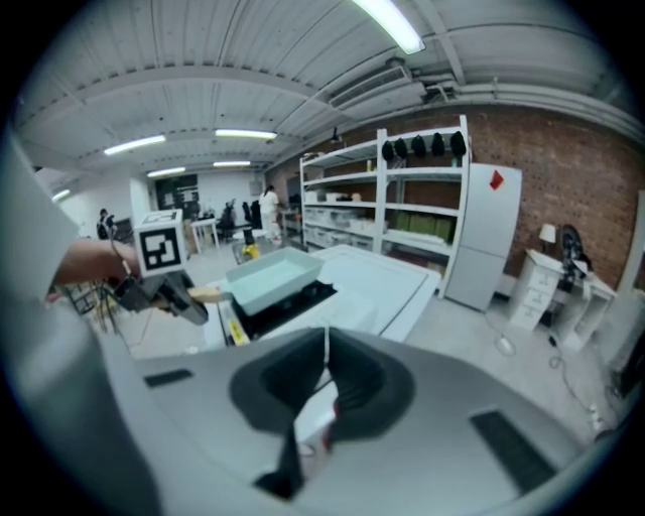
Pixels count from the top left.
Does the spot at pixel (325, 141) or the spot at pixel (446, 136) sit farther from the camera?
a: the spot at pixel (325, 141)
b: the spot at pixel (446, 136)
a
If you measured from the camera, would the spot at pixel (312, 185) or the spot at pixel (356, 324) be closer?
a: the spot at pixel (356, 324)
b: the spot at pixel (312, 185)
a
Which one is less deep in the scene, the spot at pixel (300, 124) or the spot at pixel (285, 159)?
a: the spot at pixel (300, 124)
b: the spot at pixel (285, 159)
a
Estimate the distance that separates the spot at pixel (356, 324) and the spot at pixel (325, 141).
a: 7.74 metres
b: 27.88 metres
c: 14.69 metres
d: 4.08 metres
d
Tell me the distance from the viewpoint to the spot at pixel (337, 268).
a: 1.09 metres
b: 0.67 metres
b
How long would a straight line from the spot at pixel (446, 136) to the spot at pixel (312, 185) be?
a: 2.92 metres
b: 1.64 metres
a
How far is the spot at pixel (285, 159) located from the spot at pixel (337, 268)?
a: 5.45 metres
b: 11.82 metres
a
